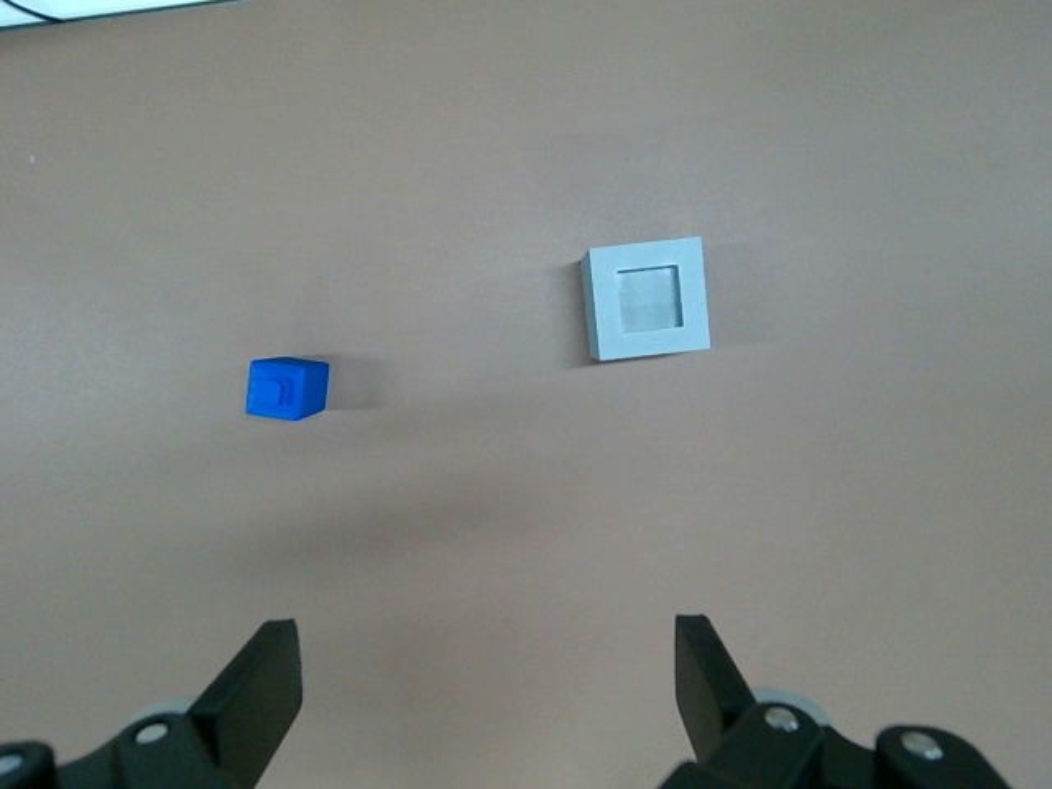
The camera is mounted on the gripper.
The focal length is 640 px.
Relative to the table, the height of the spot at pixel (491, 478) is zero centimetres.
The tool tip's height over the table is forty-four centimetres.
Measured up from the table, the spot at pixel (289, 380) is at seven centimetres.
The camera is fifty-nine centimetres above the table.
